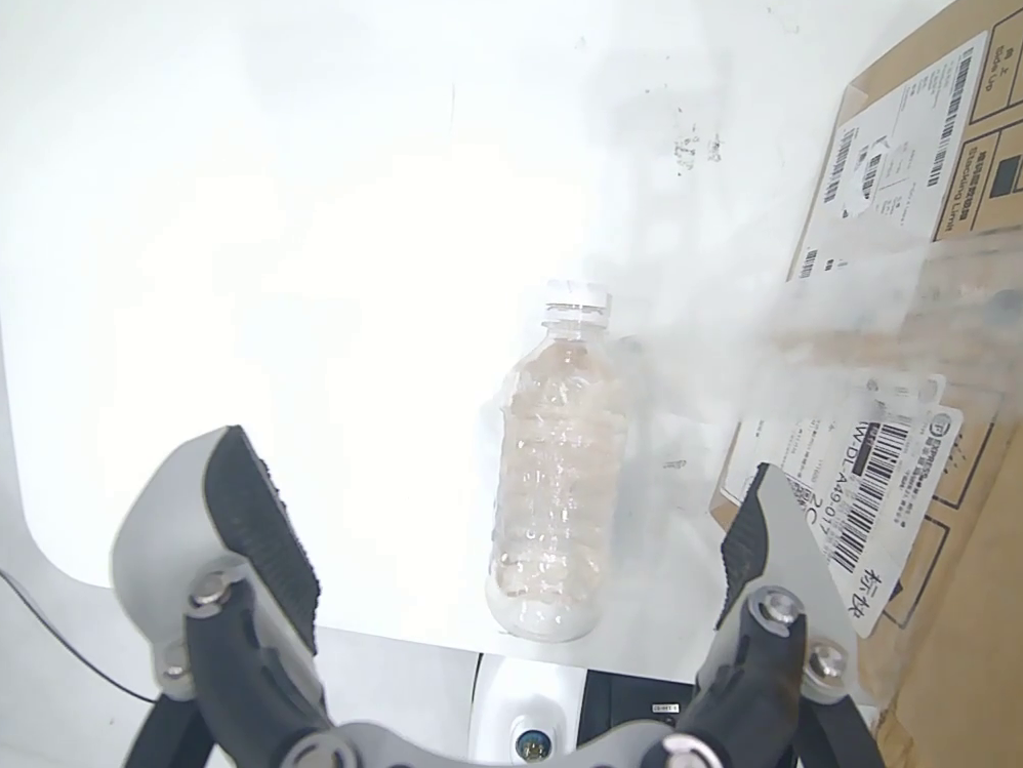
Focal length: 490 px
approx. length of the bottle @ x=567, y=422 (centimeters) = 19.4
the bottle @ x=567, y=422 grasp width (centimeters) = 6.0
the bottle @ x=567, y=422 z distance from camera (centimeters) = 22.9
